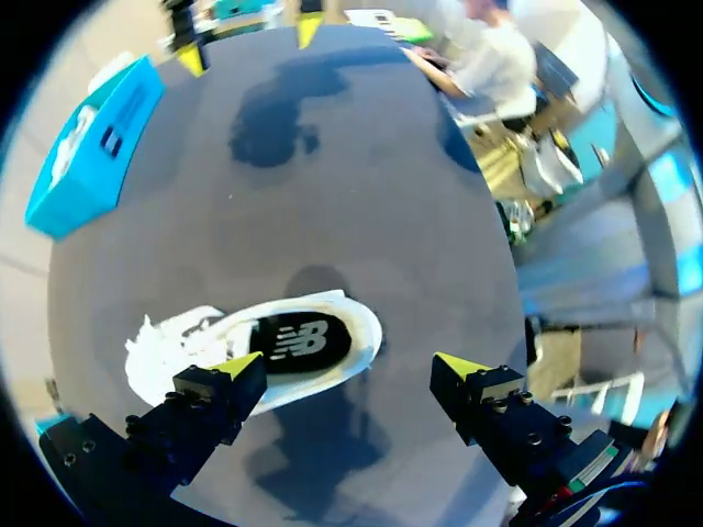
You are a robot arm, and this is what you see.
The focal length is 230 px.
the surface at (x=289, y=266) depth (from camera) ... 10.1 inches
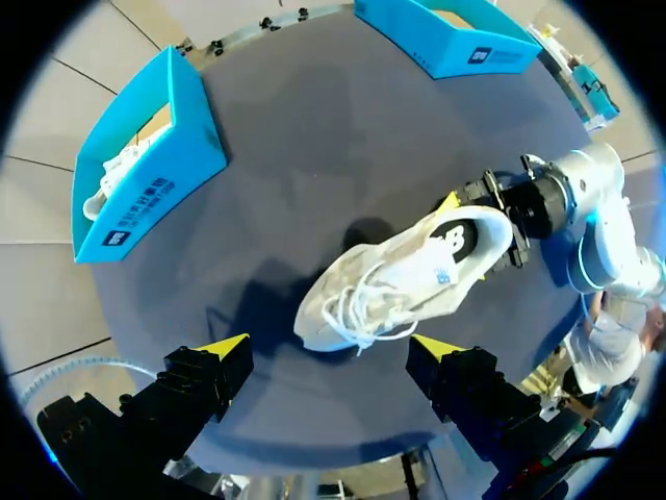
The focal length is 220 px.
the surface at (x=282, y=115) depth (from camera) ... 12.0 inches
